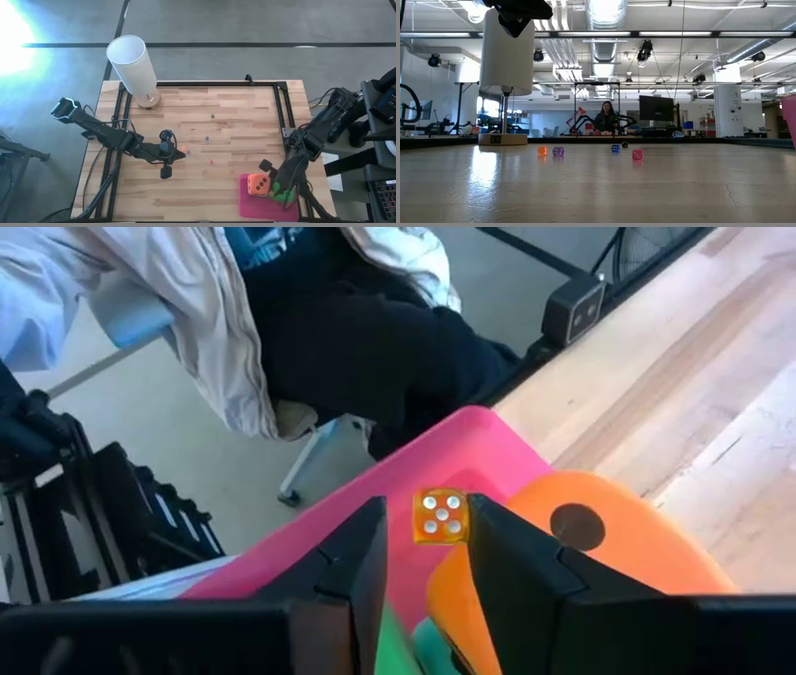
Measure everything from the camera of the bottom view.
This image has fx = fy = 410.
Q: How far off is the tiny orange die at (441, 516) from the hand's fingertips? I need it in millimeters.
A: Around 4 mm.
